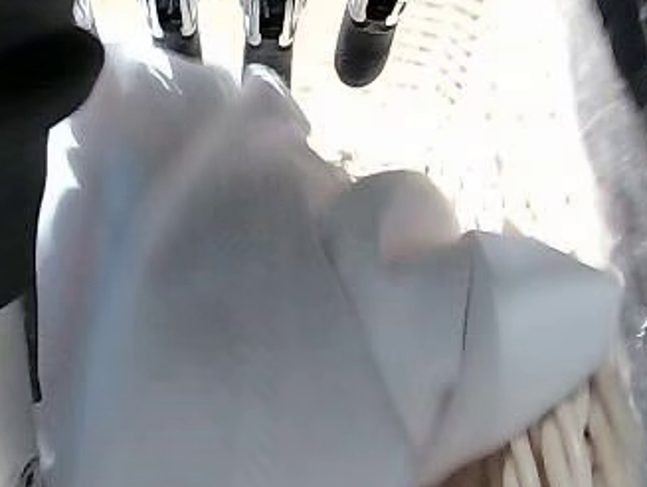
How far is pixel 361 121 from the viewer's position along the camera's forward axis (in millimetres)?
230

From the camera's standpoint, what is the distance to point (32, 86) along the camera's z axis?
0.056 meters

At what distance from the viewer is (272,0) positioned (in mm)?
147

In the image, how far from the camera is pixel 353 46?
0.495ft

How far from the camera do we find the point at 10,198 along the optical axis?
0.063m
